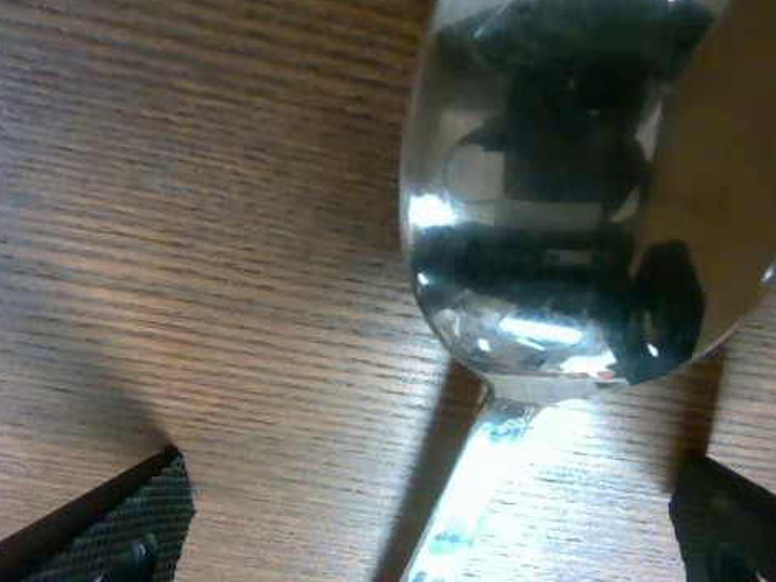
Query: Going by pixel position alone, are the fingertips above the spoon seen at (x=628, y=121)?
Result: No.
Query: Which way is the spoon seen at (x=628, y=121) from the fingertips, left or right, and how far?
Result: 21 mm right.
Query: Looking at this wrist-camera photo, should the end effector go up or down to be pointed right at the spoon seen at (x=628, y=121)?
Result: Up.
